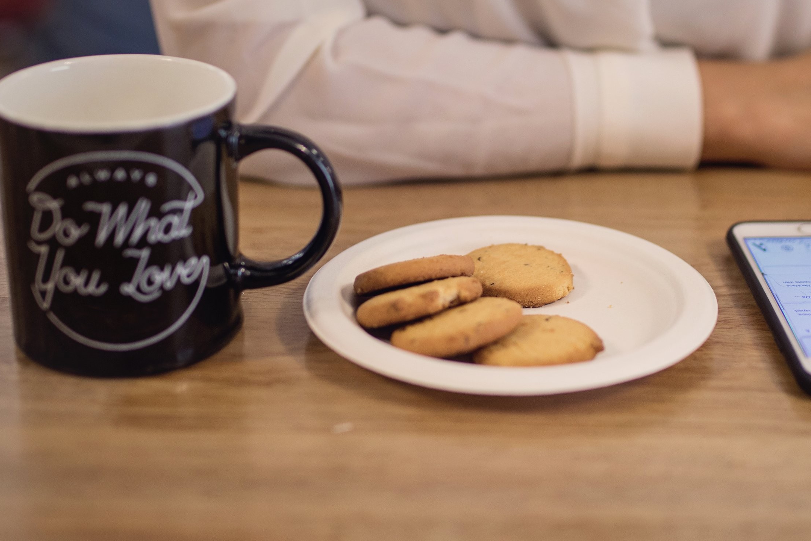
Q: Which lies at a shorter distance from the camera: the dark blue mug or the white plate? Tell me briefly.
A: The dark blue mug sits closer.
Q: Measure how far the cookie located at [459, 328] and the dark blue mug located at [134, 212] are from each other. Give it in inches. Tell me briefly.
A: Best guess: 4.7 inches.
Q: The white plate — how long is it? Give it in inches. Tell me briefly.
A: 6.3 inches or so.
